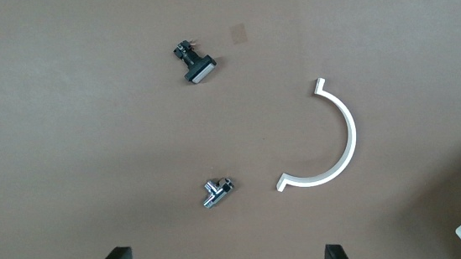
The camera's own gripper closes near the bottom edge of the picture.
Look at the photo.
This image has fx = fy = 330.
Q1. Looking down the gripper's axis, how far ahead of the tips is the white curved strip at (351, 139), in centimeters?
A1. 36.3 centimeters

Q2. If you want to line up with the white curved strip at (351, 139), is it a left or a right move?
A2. right

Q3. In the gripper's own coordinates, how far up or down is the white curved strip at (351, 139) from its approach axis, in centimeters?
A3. up: 1.5 centimeters

